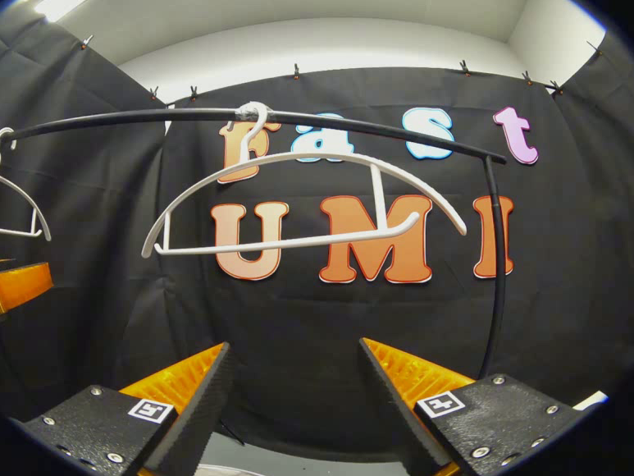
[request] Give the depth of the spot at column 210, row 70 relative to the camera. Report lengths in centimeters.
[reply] 160.0 cm
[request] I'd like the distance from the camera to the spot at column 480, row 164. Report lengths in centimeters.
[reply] 77.8 cm
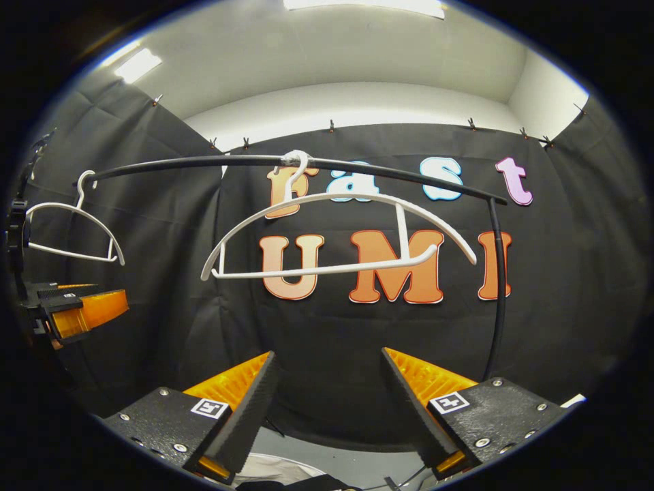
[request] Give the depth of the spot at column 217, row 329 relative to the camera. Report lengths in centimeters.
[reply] 95.2 cm
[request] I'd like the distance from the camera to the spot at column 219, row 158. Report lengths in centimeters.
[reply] 27.0 cm
